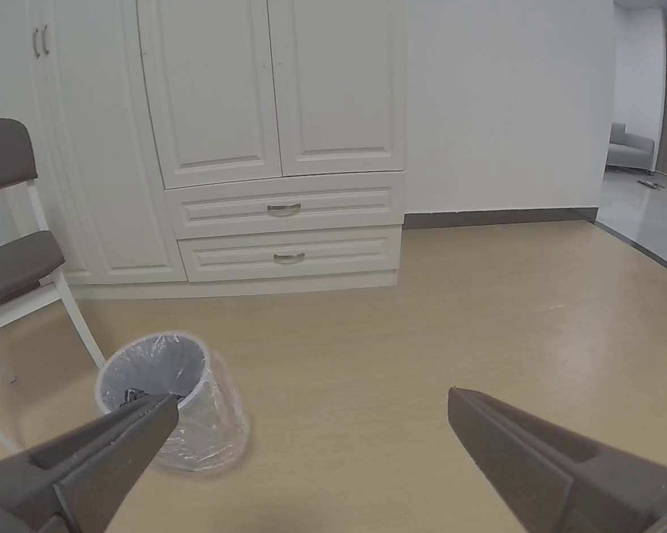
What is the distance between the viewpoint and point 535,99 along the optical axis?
4.266 feet

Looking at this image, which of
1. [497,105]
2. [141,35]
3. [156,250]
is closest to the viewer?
[141,35]

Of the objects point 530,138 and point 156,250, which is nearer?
point 156,250

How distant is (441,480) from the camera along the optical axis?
0.516 meters

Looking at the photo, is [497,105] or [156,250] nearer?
[156,250]

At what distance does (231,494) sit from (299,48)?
43.65 inches

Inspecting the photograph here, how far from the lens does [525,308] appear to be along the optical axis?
3.244ft

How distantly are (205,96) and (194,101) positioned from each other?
40 mm

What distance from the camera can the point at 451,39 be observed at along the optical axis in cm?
114.1

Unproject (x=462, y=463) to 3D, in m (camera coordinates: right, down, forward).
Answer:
(0.279, 0.421, 0.543)

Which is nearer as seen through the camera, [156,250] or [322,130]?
[322,130]

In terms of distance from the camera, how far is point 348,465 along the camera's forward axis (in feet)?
1.829

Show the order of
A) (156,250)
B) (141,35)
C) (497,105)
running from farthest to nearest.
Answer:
(497,105) > (156,250) > (141,35)

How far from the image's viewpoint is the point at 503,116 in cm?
134.5

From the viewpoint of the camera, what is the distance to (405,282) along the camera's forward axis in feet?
3.852

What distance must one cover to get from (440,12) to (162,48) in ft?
4.065

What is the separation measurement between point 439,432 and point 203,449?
19.76 inches

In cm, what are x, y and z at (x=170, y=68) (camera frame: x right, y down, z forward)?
(-47.5, -58.6, 68.2)

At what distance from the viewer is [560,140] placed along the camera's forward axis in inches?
55.91

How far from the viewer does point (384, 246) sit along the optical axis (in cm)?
104.1

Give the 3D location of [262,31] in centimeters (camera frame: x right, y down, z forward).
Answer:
(-18.8, -66.2, 66.9)

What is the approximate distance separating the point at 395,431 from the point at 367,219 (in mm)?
639

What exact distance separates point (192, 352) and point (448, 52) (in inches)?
62.92
